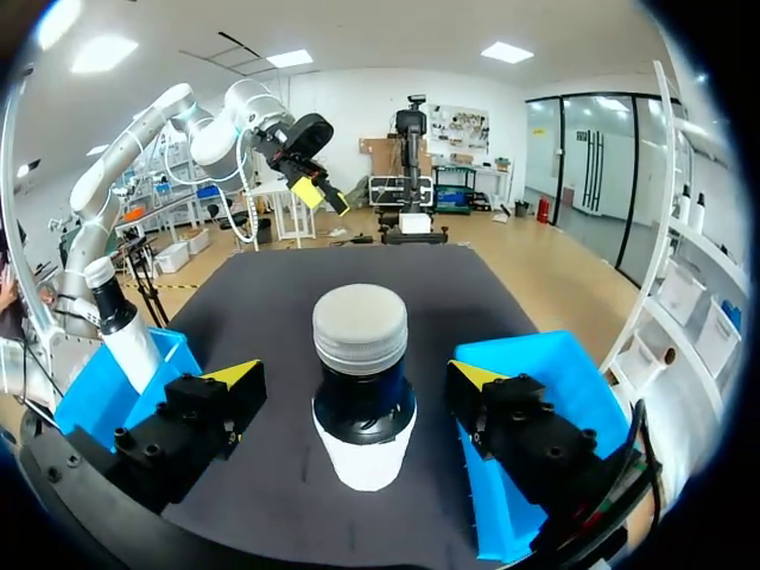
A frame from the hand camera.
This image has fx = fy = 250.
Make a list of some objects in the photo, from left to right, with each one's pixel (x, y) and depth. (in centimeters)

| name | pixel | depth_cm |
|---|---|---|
| white plastic bin | [175, 257] | 227.7 |
| white plastic bin | [198, 242] | 273.5 |
| blue plastic bin | [210, 190] | 364.2 |
| black and white bottle | [365, 405] | 10.6 |
| cardboard box | [385, 154] | 363.3 |
| cardboard box | [456, 158] | 396.9 |
| red fire extinguisher | [544, 203] | 343.6 |

